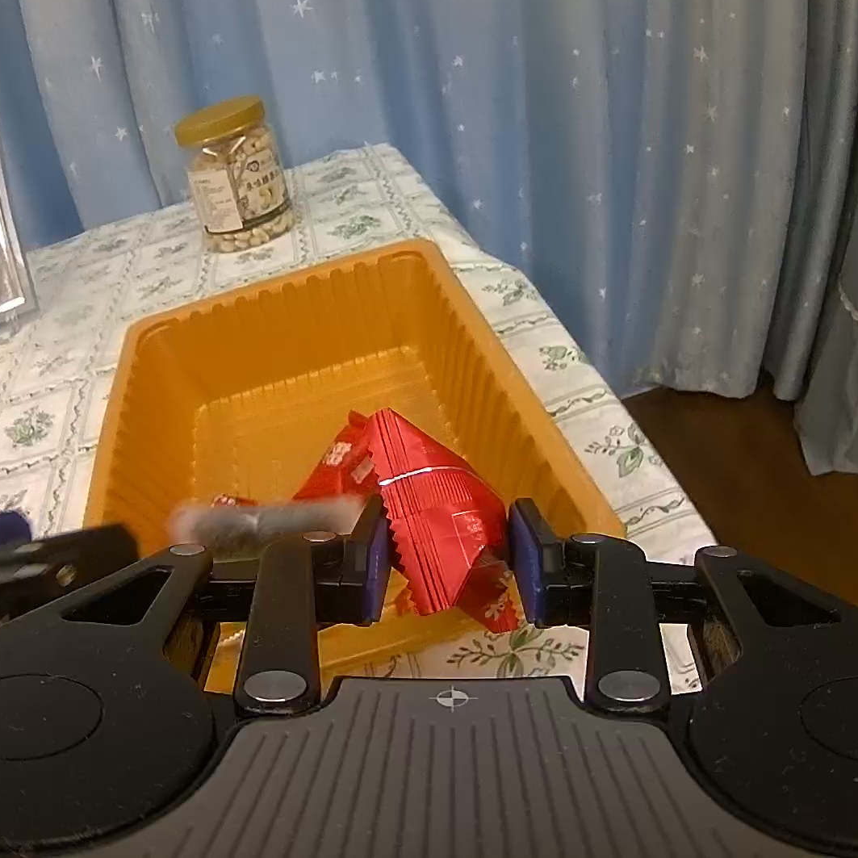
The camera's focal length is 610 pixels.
Ignoring left and right, is the orange tray at x=235, y=389 up or down from the gold-lidded jar at x=235, y=171 in the picture?
down
Horizontal direction for moving the red snack packet at x=445, y=516 to the gold-lidded jar at x=235, y=171? (left/right)
left
Which direction, right or left, would a robot push the red snack packet at x=445, y=516 to get it to the orange tray at x=235, y=389?
left
Which way does the red snack packet at x=445, y=516 need to move relative to the camera to reach the orange tray at x=235, y=389, farther or closer?
farther
Destination is the red snack packet at x=445, y=516. Moving the gold-lidded jar at x=235, y=171 there: closer to the camera or farther from the camera?
closer
Image-space vertical direction needed to move the gold-lidded jar at x=235, y=171 onto the red snack packet at x=445, y=516: up or down?
down
